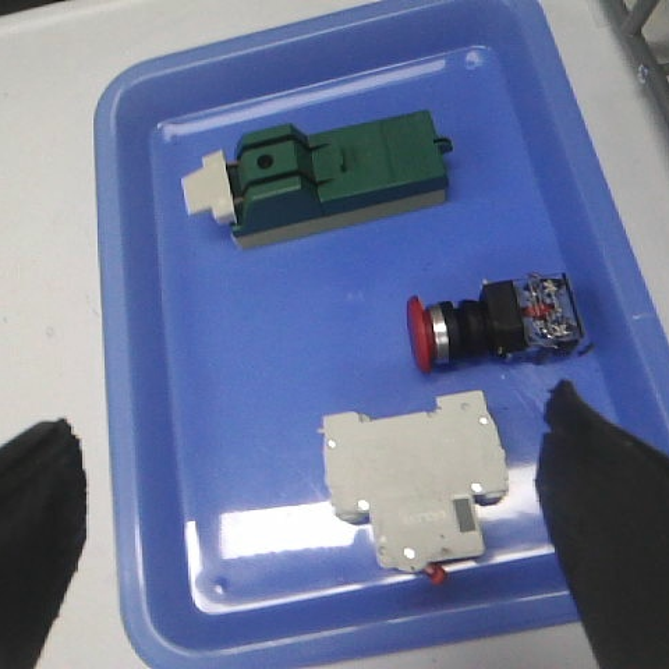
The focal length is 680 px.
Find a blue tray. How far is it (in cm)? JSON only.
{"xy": [233, 347], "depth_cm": 36.9}
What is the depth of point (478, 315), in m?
0.320
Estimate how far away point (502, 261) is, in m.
0.358
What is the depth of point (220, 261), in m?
0.389
